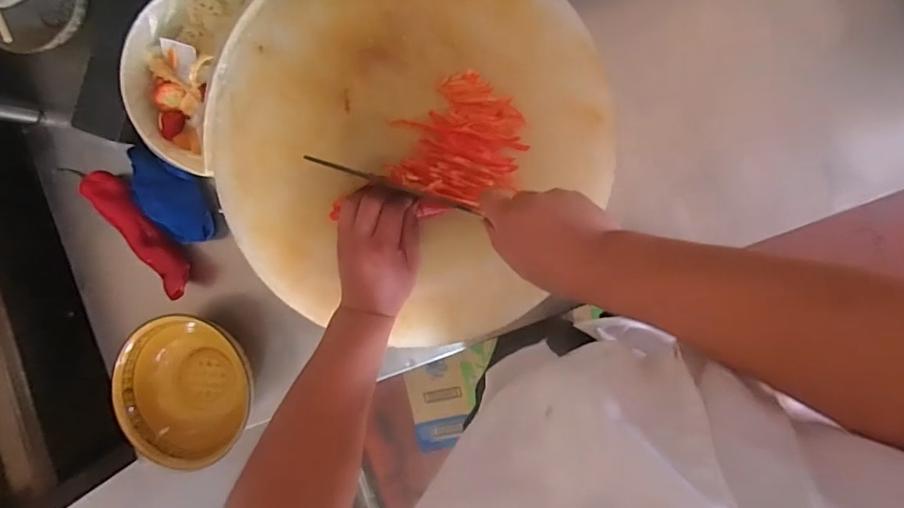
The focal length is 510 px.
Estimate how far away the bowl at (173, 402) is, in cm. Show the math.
Opposite edges: (181, 314), (181, 471)
Actual size ~ 20.2 cm
Size in the image = 471 - 314 = 157 px
Distance from the camera = focal length * actual size / size in the image = 510 * 20.2 / 157 = 65.6 cm
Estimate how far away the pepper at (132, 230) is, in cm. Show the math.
Opposite edges: (67, 168), (179, 298)
Actual size ~ 22.9 cm
Size in the image = sqrt((179 - 67)**2 + (298 - 168)**2) = 172 px
Distance from the camera = focal length * actual size / size in the image = 510 * 22.9 / 172 = 67.9 cm
